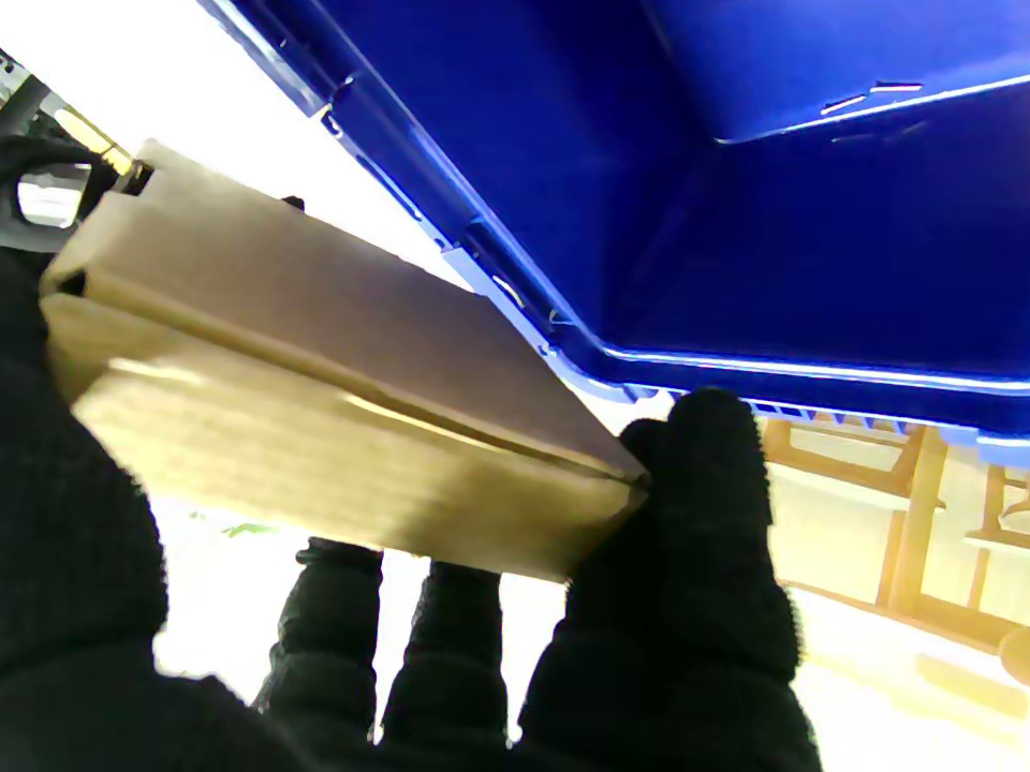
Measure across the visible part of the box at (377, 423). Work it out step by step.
True span: about 9.9 cm
Endpoints: (50, 268), (608, 533)
Apparent span = sqrt((608 - 50)^2 + (533 - 268)^2) = 618 px
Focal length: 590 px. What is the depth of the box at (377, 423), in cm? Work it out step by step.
Depth = focal length * true span / apparent span = 590 * 9.9 / 618 = 9.5 cm
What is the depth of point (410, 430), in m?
0.091
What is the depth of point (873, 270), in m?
0.216
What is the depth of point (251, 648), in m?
0.696
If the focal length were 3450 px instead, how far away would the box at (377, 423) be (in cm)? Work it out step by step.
Depth = focal length * true span / apparent span = 3450 * 9.9 / 618 = 55.3 cm
